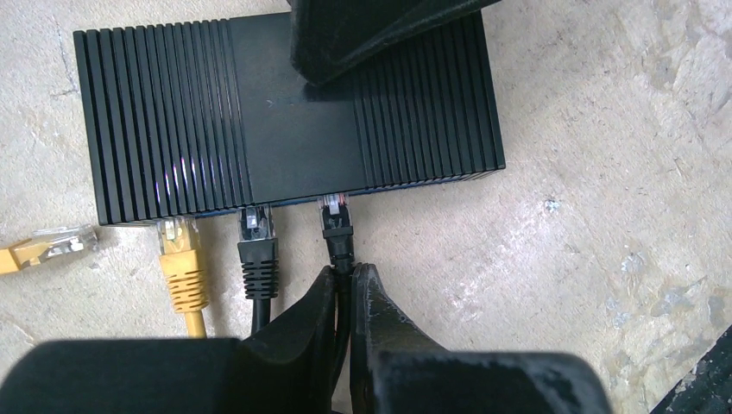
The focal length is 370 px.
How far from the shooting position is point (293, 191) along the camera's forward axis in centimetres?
12.5

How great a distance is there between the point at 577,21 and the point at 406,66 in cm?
9.3

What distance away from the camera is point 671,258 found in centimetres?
16.5

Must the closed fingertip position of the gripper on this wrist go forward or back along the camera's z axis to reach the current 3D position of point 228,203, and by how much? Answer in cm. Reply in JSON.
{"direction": "back", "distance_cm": 2.5}

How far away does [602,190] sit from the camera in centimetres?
16.3

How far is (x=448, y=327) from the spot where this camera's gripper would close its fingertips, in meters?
0.048

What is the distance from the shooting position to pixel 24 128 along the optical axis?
0.474ft

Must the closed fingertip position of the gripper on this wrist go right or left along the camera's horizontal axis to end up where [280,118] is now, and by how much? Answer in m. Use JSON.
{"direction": "left", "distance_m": 0.023}

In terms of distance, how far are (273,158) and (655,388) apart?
0.190 m

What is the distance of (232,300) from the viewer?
0.149 meters

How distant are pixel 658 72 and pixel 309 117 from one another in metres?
0.160

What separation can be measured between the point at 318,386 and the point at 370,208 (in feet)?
0.317

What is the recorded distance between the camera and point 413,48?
0.131m

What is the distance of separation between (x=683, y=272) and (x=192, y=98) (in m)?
0.215

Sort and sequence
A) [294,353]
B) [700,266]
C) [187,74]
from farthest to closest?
[700,266], [187,74], [294,353]

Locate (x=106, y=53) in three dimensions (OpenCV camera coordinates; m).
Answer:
(-0.088, -0.052, 0.121)

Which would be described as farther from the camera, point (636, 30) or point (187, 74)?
point (636, 30)

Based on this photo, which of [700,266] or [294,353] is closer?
[294,353]

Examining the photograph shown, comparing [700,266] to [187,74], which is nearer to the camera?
[187,74]

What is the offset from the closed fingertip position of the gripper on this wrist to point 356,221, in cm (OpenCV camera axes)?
(0.1, -2.0, 0.5)

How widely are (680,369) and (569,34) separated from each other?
0.517ft

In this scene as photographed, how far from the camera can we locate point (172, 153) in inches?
4.81

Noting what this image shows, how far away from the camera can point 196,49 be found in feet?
0.408

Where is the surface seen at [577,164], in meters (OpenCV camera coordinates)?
(0.090, -0.020, 0.162)

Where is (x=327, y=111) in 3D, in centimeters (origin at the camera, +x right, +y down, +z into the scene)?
(-1.5, -3.4, 12.6)

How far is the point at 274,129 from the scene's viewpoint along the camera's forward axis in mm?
125

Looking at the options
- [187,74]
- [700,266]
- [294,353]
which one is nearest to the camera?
[294,353]
